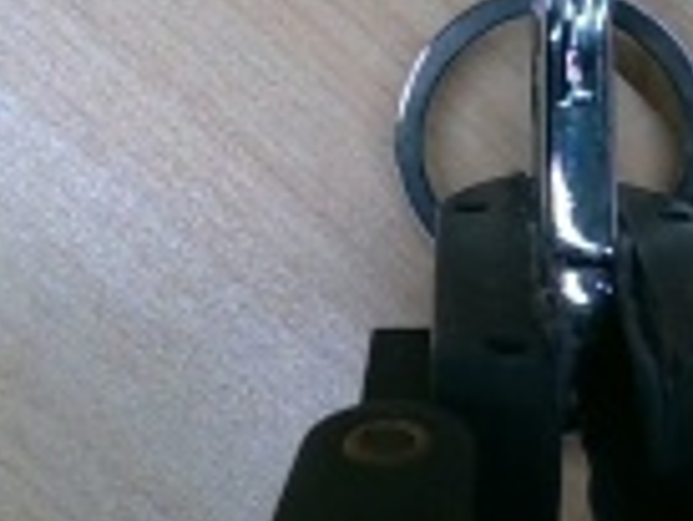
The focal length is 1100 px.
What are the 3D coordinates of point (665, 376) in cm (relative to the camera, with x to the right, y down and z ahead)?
(2.2, 0.8, 7.4)

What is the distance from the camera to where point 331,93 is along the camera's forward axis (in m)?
0.110

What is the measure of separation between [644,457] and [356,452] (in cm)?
2.1

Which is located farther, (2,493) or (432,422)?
(2,493)

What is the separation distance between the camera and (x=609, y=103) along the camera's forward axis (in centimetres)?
8.6

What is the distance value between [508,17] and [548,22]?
2.0 centimetres

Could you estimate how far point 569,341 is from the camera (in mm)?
87

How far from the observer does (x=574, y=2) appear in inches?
3.36

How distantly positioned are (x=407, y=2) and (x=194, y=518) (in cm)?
5.8

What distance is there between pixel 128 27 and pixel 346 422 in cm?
5.5

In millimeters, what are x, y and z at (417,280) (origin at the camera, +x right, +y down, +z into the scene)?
(8, 2, 111)

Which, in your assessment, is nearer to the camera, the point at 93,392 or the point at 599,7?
the point at 599,7

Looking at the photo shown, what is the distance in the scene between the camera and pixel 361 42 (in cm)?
10.9

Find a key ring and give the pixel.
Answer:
(442, 88)

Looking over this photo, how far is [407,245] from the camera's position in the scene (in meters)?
0.111

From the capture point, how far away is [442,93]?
4.27 inches

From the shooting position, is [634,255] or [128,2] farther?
[128,2]

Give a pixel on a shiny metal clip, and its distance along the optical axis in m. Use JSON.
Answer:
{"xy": [574, 108], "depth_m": 0.086}

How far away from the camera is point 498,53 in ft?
0.351
